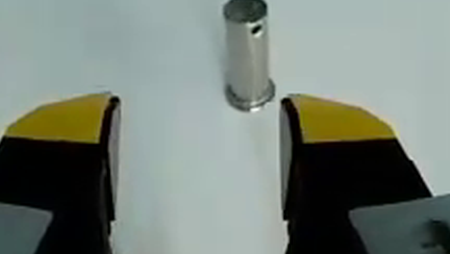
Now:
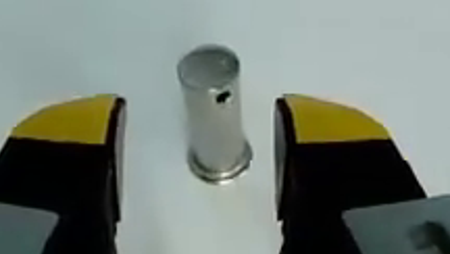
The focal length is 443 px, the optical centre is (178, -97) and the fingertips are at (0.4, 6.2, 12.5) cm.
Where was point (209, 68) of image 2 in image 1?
[245, 8]
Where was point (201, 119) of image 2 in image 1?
[237, 50]
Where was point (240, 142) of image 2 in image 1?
[266, 80]
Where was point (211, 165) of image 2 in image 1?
[243, 95]
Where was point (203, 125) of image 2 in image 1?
[239, 56]
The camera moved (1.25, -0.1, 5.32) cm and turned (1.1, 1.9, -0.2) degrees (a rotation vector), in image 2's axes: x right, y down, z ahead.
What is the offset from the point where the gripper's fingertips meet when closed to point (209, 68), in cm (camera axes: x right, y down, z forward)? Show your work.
Same point in image 1: (245, 8)
Lens distortion: too large to triangulate
Depth ~ 13.0 cm
Right of the camera ~ 0.9 cm
Down from the camera ~ 5.1 cm
From the fingertips = (right, down, depth) - fingertips = (0.9, 5.1, 13.0) - (0.4, 6.2, 12.5) = (0.5, -1.1, 0.5) cm
If I closed now, would that point be between the fingertips? maybe
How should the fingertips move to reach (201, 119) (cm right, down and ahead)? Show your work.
Same point in image 1: (237, 50)
Lens distortion: too large to triangulate
Depth ~ 13.2 cm
Right of the camera ~ 0.7 cm
Down from the camera ~ 7.1 cm
From the fingertips = (right, down, depth) - fingertips = (0.7, 7.1, 13.2) - (0.4, 6.2, 12.5) = (0.3, 0.9, 0.7) cm
If I closed now, would that point be between the fingertips? maybe
